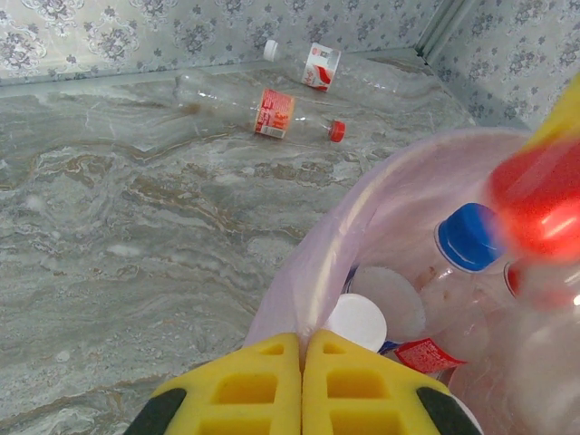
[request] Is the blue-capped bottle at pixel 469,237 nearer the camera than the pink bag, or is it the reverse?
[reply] It looks like the pink bag is nearer.
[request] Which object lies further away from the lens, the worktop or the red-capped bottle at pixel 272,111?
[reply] Looks like the red-capped bottle.
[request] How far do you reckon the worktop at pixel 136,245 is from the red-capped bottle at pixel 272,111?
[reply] Approximately 240 mm.
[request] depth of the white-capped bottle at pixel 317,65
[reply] That's 566 mm.
